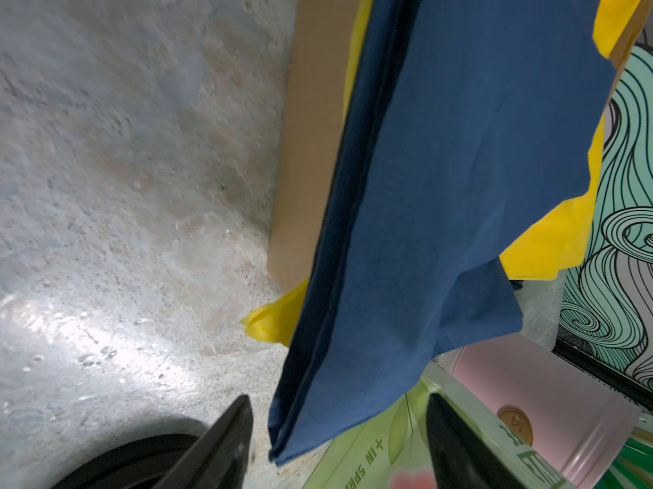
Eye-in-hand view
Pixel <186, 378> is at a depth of 6 inches.
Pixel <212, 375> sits 6 inches from the camera.
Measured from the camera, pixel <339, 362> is 3 inches away.
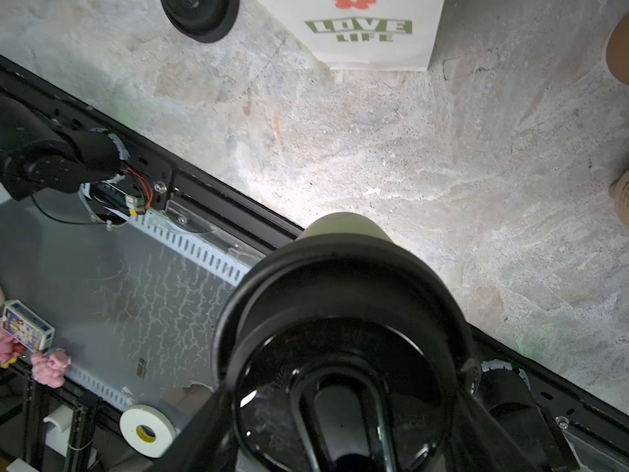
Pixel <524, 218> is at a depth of 12 inches.
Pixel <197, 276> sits 18 inches from the camera.
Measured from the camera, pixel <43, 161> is 13 inches away.
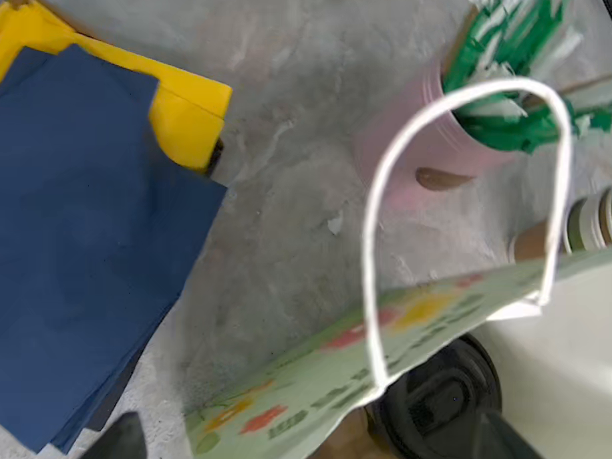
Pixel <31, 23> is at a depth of 14 inches.
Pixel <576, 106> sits 13 inches from the camera.
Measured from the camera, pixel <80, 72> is 14 inches away.
